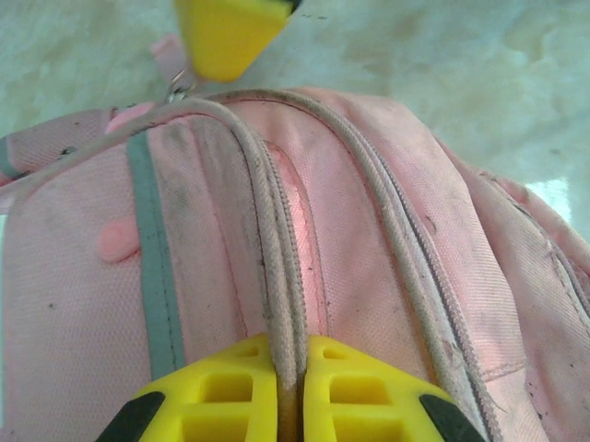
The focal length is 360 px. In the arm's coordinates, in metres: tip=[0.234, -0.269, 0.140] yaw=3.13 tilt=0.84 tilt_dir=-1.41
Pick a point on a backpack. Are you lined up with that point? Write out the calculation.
Backpack: pixel (353, 258)
Where the gripper would land if it went straight down: (339, 358)
Offset right in the image ~ 0.016 m
Offset up in the image ~ 0.026 m
Image right, in the arm's axes = (cos(yaw), sin(yaw)) = (cos(3.13), sin(3.13)) = (-1.000, 0.012)
Image up, in the arm's axes = (-sin(yaw), cos(yaw)) = (-0.012, -1.000)
Move = offset right * image right + offset up * image up = 0.016 * (-1.000, 0.012) + 0.026 * (-0.012, -1.000) = (-0.016, -0.026) m
New position = tip + move = (0.234, -0.269) + (-0.016, -0.026) = (0.218, -0.295) m
Length of the move = sqrt((-0.016)**2 + (-0.026)**2) = 0.031 m
Lined up (within 0.02 m)? 0.031 >= 0.02, so no
